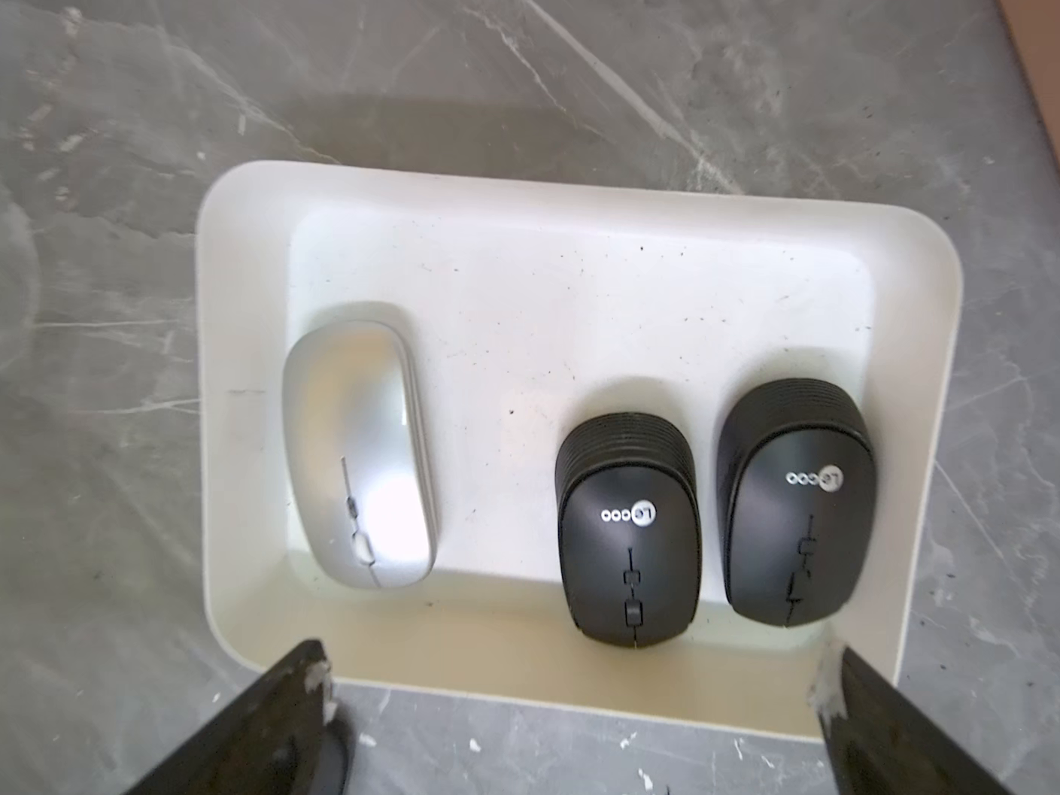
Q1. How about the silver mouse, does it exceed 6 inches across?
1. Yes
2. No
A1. 2

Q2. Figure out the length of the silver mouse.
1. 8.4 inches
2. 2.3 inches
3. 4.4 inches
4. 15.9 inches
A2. 3

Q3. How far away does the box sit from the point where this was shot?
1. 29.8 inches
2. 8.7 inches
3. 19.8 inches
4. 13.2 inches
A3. 2

